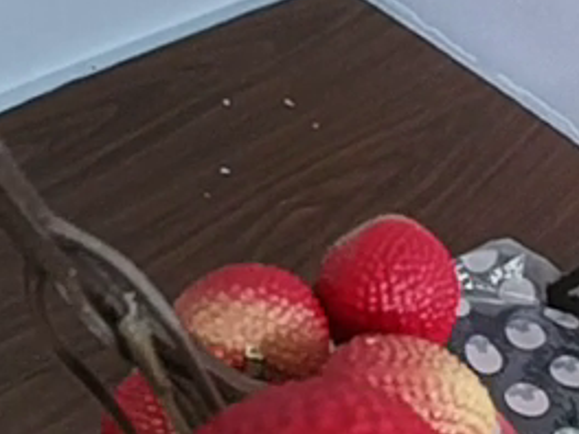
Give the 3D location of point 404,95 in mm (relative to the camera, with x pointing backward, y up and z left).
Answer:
(-715, 119, -114)

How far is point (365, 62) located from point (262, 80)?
0.394 ft

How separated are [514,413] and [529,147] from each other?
36.2 cm

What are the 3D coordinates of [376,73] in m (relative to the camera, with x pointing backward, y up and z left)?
(-0.730, 0.144, -0.088)

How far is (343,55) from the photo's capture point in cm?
73.7

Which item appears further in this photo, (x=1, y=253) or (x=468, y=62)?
(x=468, y=62)

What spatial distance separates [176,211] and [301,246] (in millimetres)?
98

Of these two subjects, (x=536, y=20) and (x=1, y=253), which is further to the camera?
(x=536, y=20)

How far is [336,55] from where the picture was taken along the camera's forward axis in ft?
2.41

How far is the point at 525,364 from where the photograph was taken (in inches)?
16.84

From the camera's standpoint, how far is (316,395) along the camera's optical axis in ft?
0.25

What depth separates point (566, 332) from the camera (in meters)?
0.46

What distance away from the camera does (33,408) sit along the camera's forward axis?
1.400 feet

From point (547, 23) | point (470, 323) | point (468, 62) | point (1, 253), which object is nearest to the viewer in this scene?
point (470, 323)

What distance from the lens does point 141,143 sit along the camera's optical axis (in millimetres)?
597

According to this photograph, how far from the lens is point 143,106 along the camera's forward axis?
0.63 m

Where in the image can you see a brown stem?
(66, 259)

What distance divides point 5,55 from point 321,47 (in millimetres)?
319
